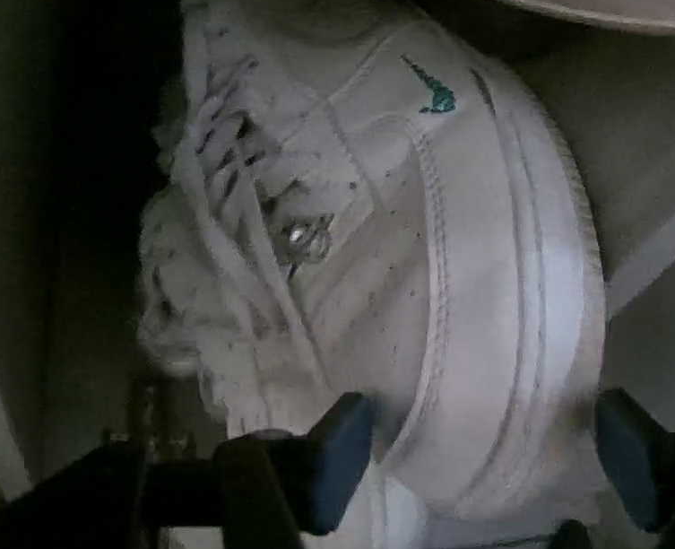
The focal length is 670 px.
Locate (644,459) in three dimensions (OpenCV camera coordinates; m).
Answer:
(0.049, 0.030, 0.096)

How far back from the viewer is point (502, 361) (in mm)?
126

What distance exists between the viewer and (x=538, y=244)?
12.7 cm

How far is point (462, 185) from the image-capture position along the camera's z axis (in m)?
0.130

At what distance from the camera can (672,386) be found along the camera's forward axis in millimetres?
359

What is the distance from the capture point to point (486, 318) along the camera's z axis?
12.6 cm

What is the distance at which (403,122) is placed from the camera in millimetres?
139

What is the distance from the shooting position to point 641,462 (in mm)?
97

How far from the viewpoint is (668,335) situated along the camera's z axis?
368 mm

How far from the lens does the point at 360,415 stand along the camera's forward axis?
123 millimetres
